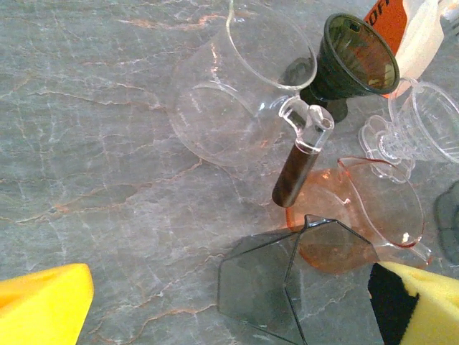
Operator: After mirroring the image left-to-right, is the orange dripper seen at [373, 208] on the right or left side?
Robot: Left.
Operator: If the orange dripper seen at [373, 208] were pushed to the right in the image, would it end up nearer the photo's centre?
Robot: No.
Operator: If this picture were rotated 90 degrees counterclockwise, which of the orange dripper seen at [373, 208] or the faceted grey dripper seen at [272, 287] would be further left?
Robot: The orange dripper.
